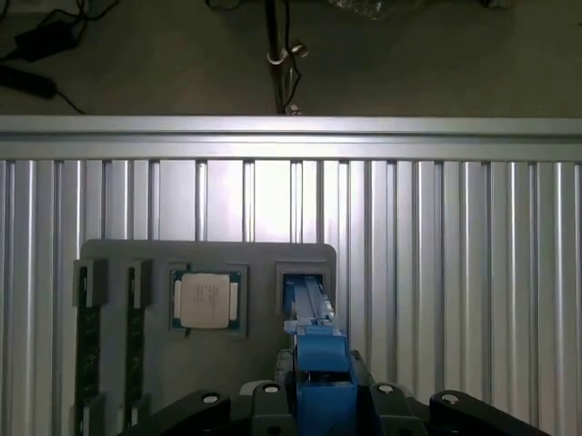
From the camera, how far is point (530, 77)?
The estimated depth of point (530, 77) from the camera is 1147 millimeters.
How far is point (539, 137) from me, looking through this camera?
Along the camera's viewing axis, point (539, 137) is 303 millimeters out.
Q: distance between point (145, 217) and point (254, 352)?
The real-world distance between point (145, 217) and point (254, 352) is approximately 141 millimeters.
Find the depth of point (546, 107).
In camera coordinates, point (546, 107) has a depth of 1140 millimeters.
